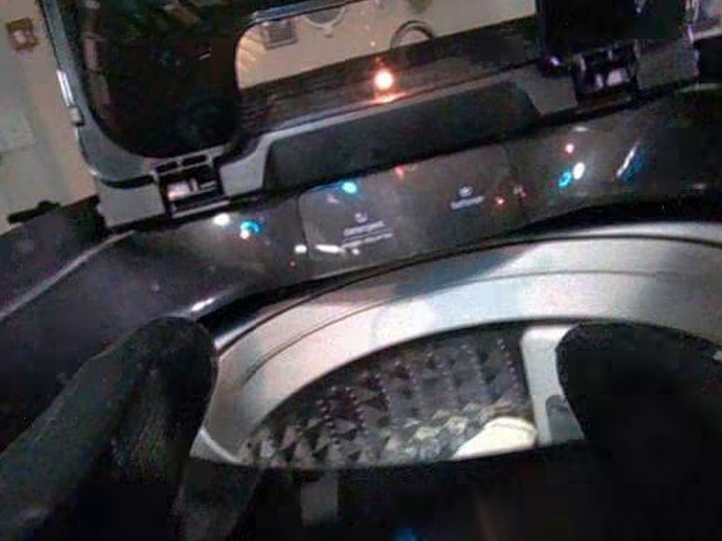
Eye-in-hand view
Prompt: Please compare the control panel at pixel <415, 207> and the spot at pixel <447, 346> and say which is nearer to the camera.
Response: The control panel at pixel <415, 207>, I think.

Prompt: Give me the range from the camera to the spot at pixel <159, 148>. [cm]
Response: 40.7 cm or so.

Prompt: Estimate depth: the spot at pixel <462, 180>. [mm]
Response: Roughly 447 mm.

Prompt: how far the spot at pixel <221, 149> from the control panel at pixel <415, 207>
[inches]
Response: That's roughly 6.1 in.

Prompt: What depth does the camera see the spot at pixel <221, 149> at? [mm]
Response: The depth is 413 mm.

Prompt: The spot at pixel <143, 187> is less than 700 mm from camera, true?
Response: yes

